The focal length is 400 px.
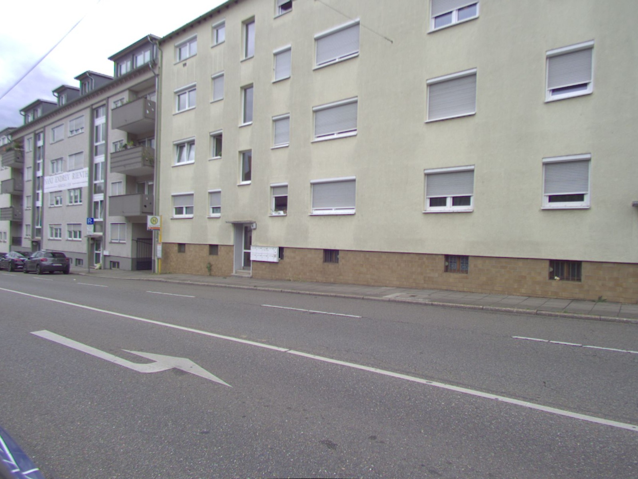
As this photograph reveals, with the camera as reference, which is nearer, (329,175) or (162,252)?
(329,175)

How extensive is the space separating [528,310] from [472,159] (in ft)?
16.4

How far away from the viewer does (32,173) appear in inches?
1493

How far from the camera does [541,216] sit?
11.1 meters

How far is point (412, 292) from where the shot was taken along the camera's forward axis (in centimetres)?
1258

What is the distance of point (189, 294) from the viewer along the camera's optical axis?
1316 centimetres

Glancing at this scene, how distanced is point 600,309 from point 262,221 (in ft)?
41.7

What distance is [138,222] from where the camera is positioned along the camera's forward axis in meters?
25.1

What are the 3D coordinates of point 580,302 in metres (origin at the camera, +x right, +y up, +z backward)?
(6.58, -1.53, -10.11)

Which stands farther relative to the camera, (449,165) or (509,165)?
(449,165)

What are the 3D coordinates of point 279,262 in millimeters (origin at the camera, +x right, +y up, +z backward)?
(-1728, -989, -17305)

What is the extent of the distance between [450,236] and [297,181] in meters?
6.83

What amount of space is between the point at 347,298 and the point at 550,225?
5.99 metres

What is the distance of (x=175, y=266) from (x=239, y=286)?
814cm

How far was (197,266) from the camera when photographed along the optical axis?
20929 mm

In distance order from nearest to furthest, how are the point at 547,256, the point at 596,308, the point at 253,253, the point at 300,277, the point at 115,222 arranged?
1. the point at 596,308
2. the point at 547,256
3. the point at 300,277
4. the point at 253,253
5. the point at 115,222

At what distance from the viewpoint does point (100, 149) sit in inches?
1161

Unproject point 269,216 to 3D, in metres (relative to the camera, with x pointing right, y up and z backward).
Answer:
(-2.17, 0.99, -17.61)

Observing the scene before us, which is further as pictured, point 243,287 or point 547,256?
point 243,287

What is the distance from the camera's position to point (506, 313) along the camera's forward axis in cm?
938

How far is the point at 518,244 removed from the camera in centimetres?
1142

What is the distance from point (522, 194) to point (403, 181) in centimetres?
371

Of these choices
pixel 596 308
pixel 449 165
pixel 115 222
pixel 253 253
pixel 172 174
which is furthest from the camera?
pixel 115 222
